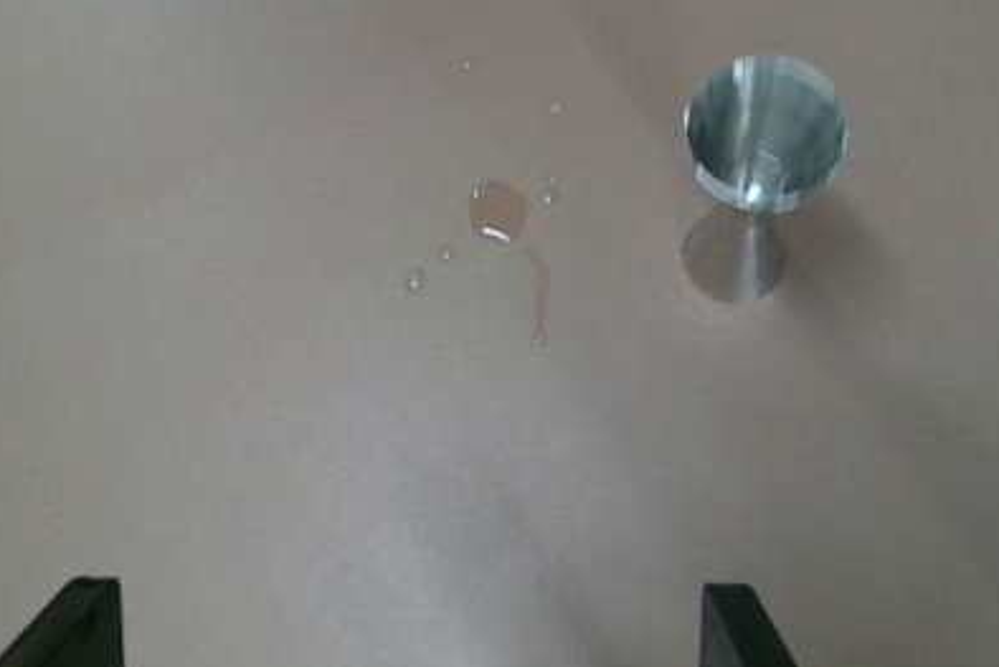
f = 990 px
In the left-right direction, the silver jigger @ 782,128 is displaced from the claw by 10.5cm right.
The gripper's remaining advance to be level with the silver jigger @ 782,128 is 14.9cm.
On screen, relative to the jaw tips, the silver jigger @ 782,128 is higher.
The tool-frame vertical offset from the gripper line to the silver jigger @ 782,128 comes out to 8.1cm up.
